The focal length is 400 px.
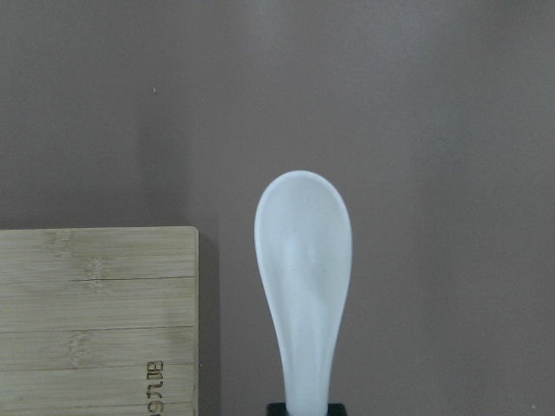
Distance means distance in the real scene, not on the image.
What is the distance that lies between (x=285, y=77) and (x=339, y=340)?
197 millimetres

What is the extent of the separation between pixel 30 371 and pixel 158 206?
12.6 cm

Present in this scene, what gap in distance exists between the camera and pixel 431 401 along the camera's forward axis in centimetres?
27.2

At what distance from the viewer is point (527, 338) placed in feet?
0.93

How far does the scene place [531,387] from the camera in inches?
10.96

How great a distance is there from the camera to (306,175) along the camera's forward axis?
0.703ft

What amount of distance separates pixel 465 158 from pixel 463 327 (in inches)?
4.92

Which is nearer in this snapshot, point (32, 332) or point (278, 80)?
point (32, 332)

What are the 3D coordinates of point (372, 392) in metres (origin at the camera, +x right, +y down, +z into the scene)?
(0.063, 0.122, 0.271)

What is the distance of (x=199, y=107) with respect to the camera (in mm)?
299

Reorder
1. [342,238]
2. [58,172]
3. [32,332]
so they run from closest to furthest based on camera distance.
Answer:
1. [342,238]
2. [32,332]
3. [58,172]

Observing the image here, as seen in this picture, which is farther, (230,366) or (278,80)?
(278,80)

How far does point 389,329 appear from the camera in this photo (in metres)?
0.28

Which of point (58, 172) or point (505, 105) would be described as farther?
point (505, 105)

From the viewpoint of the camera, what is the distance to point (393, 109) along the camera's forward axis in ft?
1.02

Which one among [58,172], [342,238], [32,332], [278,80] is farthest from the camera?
[278,80]

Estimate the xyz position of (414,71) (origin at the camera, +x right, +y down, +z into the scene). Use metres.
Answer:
(0.107, -0.110, 0.318)

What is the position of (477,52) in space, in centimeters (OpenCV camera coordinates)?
(16.1, -12.8, 32.6)

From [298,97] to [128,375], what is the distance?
0.733 ft

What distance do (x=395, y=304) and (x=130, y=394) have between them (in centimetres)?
18.1

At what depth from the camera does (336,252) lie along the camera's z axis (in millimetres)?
182

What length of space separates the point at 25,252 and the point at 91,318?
6.0 centimetres

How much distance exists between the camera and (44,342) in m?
0.25
